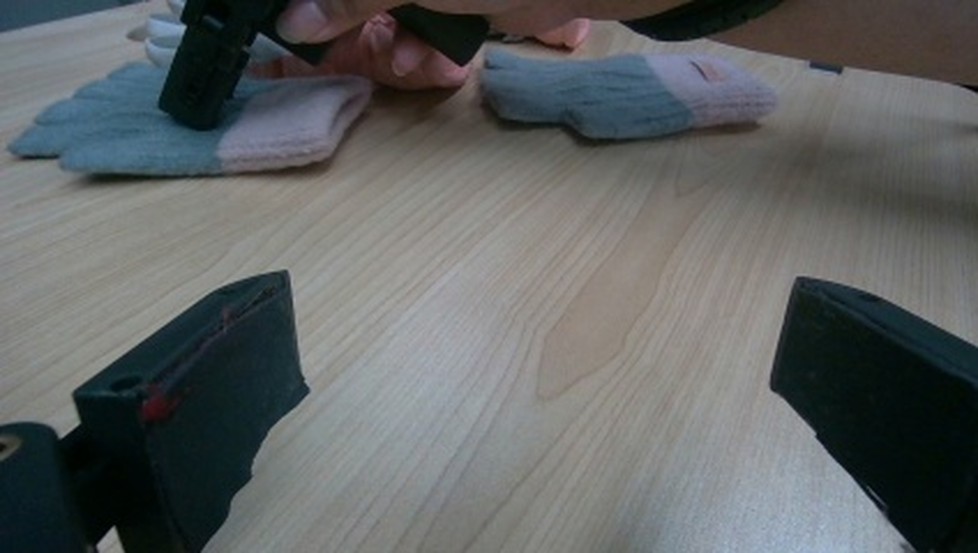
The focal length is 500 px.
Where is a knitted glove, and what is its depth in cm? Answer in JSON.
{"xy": [619, 97], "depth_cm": 27.0}
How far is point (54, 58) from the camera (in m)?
0.33
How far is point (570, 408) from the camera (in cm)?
14.3
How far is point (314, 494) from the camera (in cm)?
12.3
